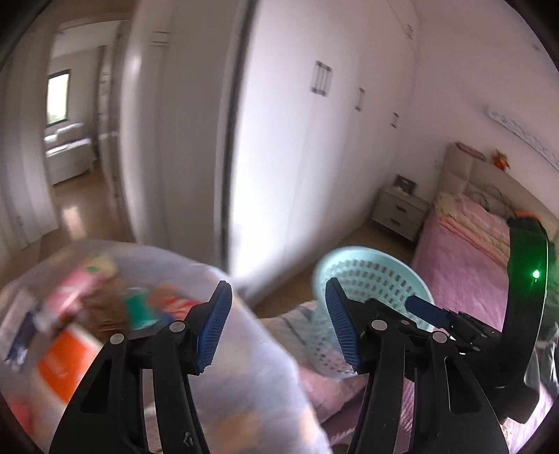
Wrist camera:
<question>How far away from the viewer does the spot at <184, 231> sit? Report lengths in centimetres. Digits only.</question>
<answer>88.2</answer>
<question>Can you see the nightstand? Reply YES or NO.</question>
<answer>YES</answer>
